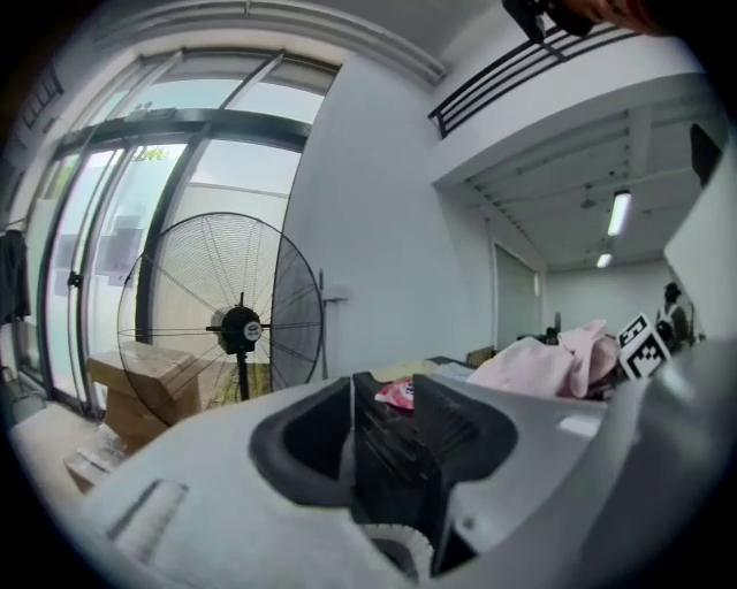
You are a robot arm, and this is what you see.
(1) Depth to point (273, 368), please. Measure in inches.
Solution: 32.1 in
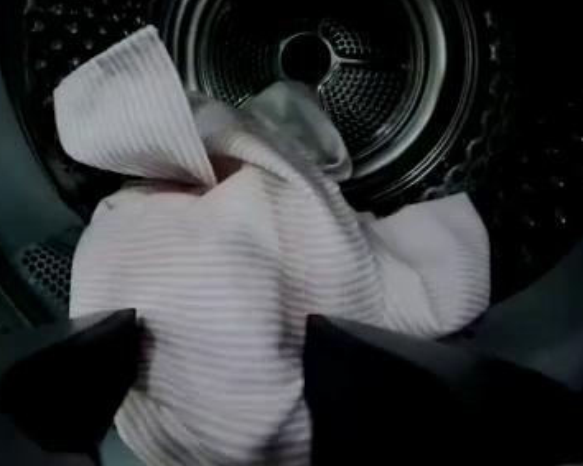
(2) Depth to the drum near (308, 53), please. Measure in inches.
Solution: 14.7 in
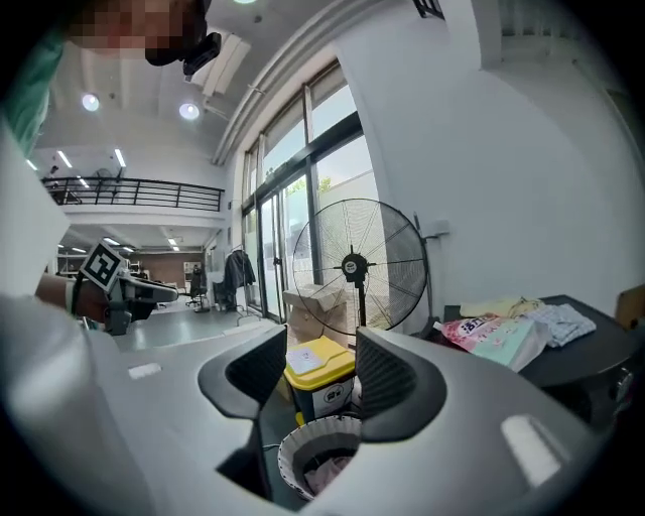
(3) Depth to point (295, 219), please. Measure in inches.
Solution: 87.5 in
